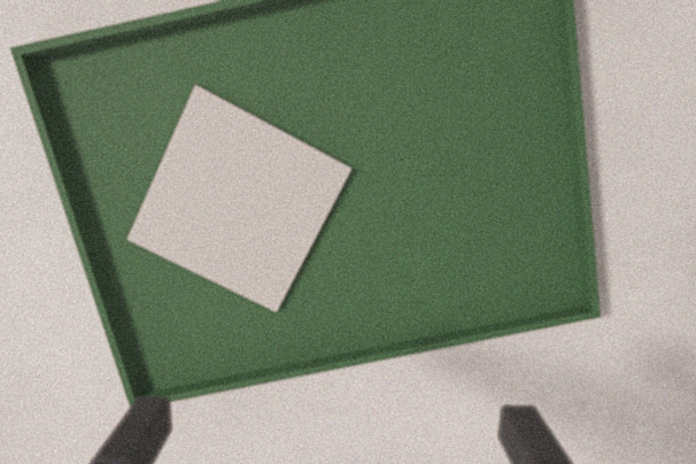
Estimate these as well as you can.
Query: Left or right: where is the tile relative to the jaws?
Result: left
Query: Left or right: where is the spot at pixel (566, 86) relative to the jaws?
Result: right
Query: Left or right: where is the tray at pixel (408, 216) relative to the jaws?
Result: right
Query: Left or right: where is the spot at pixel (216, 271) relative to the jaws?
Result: left
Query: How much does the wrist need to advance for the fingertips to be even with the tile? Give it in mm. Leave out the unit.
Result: 84
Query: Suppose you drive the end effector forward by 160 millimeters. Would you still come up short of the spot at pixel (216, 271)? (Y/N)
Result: N
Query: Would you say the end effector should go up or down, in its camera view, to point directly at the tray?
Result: up
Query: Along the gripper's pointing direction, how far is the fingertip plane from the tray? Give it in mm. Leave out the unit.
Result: 89
